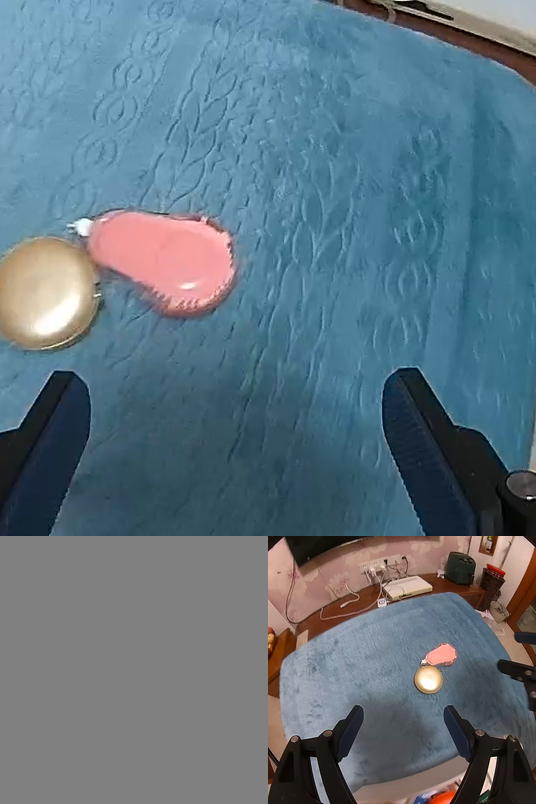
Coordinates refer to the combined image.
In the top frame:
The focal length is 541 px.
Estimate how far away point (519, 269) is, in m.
0.259
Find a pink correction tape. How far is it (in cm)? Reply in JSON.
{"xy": [169, 264], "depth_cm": 23.5}
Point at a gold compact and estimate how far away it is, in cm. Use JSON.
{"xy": [46, 292], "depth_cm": 22.6}
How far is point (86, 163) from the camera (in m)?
0.270
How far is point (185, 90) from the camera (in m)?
0.293
